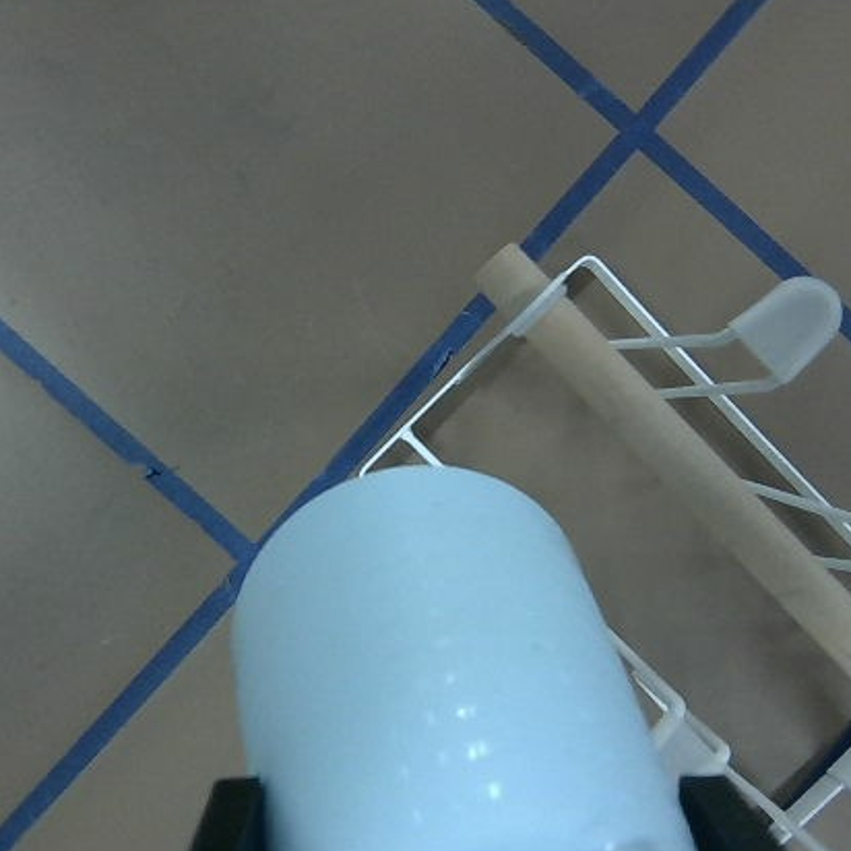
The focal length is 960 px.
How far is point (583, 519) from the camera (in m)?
0.40
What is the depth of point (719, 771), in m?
0.39
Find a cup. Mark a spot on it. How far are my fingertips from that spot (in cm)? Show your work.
Where the fingertips would meet: at (469, 823), depth ≈ 16.0 cm
Cup: at (457, 723), depth ≈ 14.2 cm
Forward = object depth − fingertip depth = 14.2 − 16.0 = -1.8 cm
Right of the fingertips ≈ -0.3 cm
Down from the fingertips ≈ -2.1 cm
Distance = √(forward² + right² + down²) = √((-1.8)² + (-0.3)² + (-2.1)²) = 2.8 cm
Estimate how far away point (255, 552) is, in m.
0.40
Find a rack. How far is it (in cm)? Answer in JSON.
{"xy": [790, 329], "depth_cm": 24.4}
